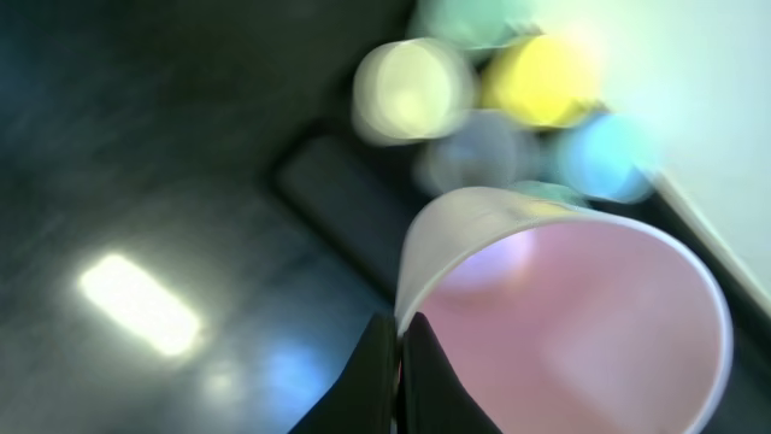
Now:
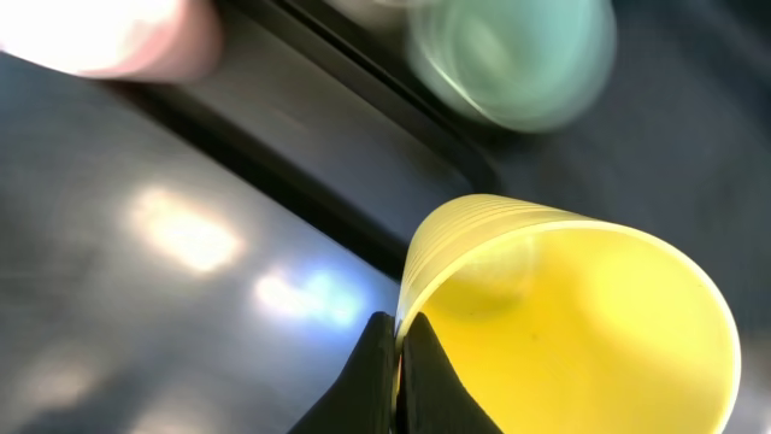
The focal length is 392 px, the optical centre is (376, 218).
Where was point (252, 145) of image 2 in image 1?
[366, 262]
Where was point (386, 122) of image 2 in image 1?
hidden
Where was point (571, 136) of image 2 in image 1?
hidden
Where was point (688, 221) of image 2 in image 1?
hidden
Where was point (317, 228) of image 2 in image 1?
hidden
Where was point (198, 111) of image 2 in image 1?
[335, 235]
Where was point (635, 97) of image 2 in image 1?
hidden
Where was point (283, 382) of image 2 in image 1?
out of view
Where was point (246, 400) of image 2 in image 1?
out of view
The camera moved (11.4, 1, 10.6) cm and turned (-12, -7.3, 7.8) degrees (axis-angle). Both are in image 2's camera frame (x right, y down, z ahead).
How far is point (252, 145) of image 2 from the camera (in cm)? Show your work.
Match in image 1: (366, 262)
Lens distortion: small
Corrected for the turn = (366, 262) rotated by (12, 7.3, -7.8) degrees = (417, 177)
Disparity in x = 417 - 252 = 165 px
Pixels from centre = 417 - 376 = 41 px
Depth = (focal length * move right - pixels from centre * move ahead) / disparity = (392 * 11.4 - 41 * 10.6) / 165 = (4468.8 - 434.6) / 165 = 4034.2 / 165 = 24.4 cm
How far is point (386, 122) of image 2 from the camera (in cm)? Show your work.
Match in image 1: hidden, so can't triangulate
Depth: about 25.0 cm
